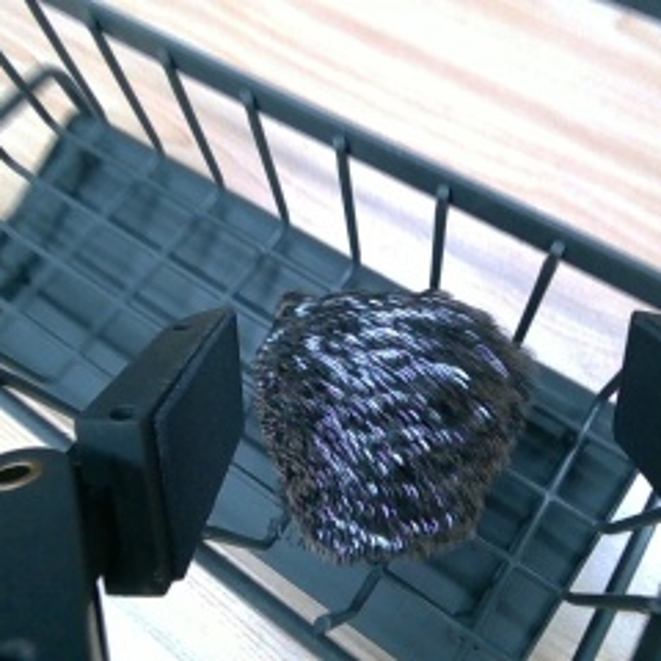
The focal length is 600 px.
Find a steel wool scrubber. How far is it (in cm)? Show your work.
Pixel: (392, 420)
Edge pixels: (392, 293), (392, 557)
Apparent span = 557 − 293 = 264 px
True span ≈ 5.0 cm
Depth = focal length × true span / apparent span = 600 × 5.0 / 264 = 11.4 cm
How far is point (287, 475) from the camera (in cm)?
11.4
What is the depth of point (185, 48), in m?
0.15
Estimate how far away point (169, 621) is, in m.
0.19
